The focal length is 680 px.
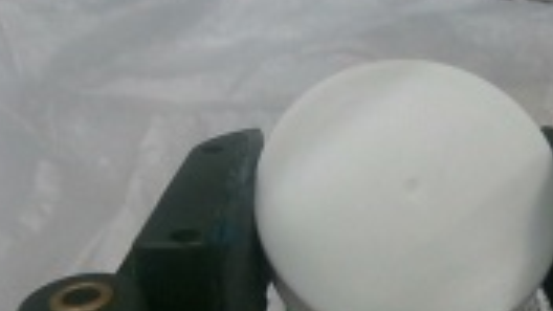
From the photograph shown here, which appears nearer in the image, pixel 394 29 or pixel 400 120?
pixel 400 120

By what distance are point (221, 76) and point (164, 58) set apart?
1.9 cm

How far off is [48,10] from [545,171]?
175 millimetres

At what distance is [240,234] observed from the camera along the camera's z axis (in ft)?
0.252

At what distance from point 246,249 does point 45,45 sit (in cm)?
15.6

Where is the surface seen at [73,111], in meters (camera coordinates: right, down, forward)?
(-0.057, -0.012, 0.207)

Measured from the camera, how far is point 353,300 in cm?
7.2

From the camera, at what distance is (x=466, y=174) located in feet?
0.257

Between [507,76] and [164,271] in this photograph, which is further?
[507,76]

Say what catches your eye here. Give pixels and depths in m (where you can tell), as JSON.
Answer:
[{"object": "white-capped tube", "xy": [410, 221], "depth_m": 0.076}, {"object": "clear plastic bag", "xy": [14, 89]}]

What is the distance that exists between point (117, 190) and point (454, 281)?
13.2cm

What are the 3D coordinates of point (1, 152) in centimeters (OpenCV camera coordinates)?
(-7.5, 0.0, 20.2)

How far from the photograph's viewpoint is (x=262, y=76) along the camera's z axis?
21.5 cm

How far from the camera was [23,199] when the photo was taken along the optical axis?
19.0cm

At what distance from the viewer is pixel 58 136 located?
20.2 centimetres

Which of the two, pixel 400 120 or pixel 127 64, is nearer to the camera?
pixel 400 120

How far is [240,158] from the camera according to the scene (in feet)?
0.292

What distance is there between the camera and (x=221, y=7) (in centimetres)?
22.7
